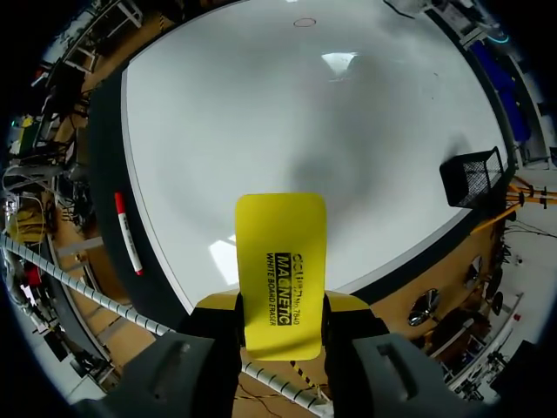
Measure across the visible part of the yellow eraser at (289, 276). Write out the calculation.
Real size ≈ 4.5 cm
Edges: (238, 276), (325, 276)
Size in pixels = 325 - 238 = 87 px
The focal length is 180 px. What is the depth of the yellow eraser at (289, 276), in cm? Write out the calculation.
Distance from the camera = focal length * real size / size in pixels = 180 * 4.5 / 87 = 9.3 cm
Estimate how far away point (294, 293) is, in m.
0.089
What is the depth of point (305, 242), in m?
0.091
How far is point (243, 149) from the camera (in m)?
0.210
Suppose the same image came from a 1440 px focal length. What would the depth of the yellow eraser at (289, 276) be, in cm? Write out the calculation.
Distance from the camera = focal length * real size / size in pixels = 1440 * 4.5 / 87 = 74.5 cm
